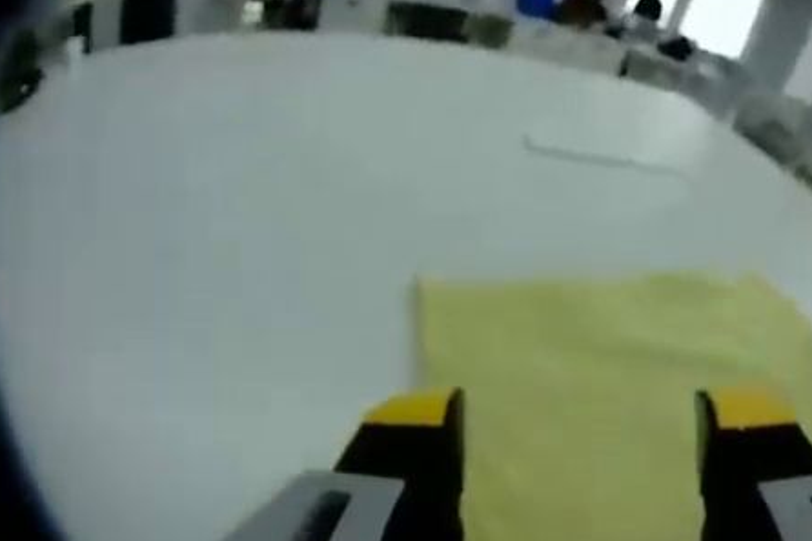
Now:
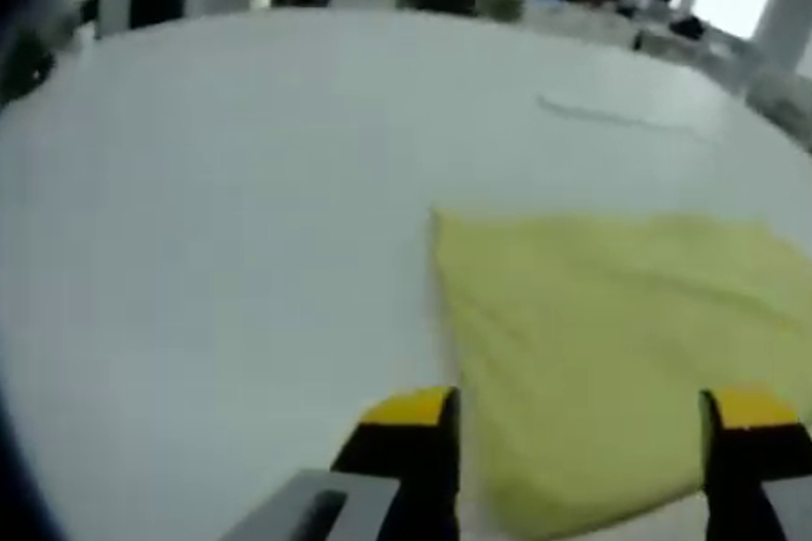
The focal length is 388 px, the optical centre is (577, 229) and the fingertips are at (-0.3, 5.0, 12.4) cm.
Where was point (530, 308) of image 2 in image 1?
[514, 388]
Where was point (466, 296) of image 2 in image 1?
[450, 376]
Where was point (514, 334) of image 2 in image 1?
[498, 417]
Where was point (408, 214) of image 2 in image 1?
[390, 274]
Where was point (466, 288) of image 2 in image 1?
[449, 369]
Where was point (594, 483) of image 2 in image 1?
out of view
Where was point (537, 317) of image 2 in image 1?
[522, 399]
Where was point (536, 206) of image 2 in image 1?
[518, 271]
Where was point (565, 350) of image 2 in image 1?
[549, 433]
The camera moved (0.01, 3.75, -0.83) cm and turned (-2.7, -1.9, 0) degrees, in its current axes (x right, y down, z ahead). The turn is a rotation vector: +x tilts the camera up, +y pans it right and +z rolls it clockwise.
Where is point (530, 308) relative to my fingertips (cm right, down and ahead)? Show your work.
Same point in image 1: (514, 388)
Lens distortion: too large to triangulate
Estimated depth: about 22.0 cm
Right of the camera = (x - centre x) * depth / focal length = (530 - 577) * 22.0 / 388 = -2.7 cm
Down from the camera = (y - centre y) * depth / focal length = (308 - 229) * 22.0 / 388 = 4.5 cm
Offset = (right, down, depth) - fingertips = (-2.7, 4.5, 22.0) - (-0.3, 5.0, 12.4) = (-2.4, -0.5, 9.6) cm
Would closing now pinch that exact spot? no
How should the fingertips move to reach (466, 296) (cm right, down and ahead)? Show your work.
Same point in image 1: (450, 376)
Lens distortion: too large to triangulate
Estimated depth: about 21.0 cm
Right of the camera: about -6.2 cm
Down from the camera: about 3.7 cm
Offset = (right, down, depth) - fingertips = (-6.2, 3.7, 21.0) - (-0.3, 5.0, 12.4) = (-5.9, -1.3, 8.6) cm
Would closing now pinch that exact spot? no
